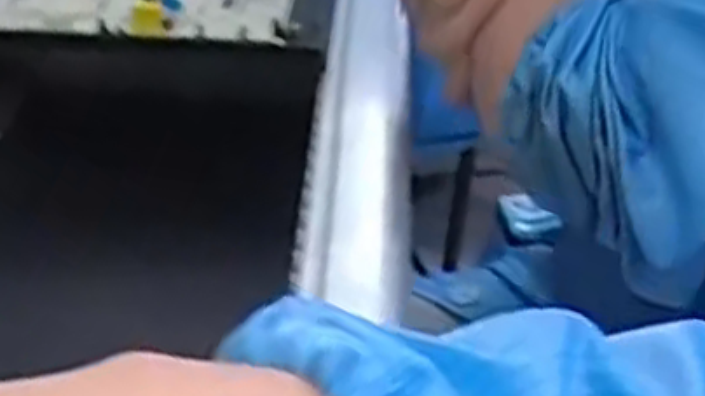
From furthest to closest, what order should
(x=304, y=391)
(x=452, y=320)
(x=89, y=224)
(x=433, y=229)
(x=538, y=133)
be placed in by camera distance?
1. (x=433, y=229)
2. (x=89, y=224)
3. (x=452, y=320)
4. (x=538, y=133)
5. (x=304, y=391)

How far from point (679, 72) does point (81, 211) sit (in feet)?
1.662

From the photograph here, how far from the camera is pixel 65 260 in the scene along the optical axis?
2.886ft

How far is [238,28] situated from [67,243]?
0.239m

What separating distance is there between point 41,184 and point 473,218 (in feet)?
2.799

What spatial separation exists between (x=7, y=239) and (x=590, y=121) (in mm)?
527

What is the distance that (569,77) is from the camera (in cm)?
51.2

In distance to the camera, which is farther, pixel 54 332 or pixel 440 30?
pixel 54 332

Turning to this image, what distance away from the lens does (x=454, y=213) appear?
1623 mm

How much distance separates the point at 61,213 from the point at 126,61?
0.527 ft

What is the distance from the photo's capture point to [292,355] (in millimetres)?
295

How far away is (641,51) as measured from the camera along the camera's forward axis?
0.497 meters

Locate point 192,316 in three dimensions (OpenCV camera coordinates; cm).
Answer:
(-12.3, 9.1, 89.1)

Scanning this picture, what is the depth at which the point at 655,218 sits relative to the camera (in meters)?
0.492

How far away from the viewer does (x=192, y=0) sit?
0.790 m

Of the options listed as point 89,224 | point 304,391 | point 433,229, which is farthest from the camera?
point 433,229

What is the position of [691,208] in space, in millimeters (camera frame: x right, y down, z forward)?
(143, 5, 472)

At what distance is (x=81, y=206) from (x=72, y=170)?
32mm

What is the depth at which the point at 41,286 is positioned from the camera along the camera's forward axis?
89.7 cm

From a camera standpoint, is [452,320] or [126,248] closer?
[452,320]

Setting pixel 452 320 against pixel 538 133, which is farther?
pixel 452 320

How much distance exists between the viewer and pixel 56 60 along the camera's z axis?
2.534ft

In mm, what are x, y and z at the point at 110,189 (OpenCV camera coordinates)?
(-173, -6, 831)
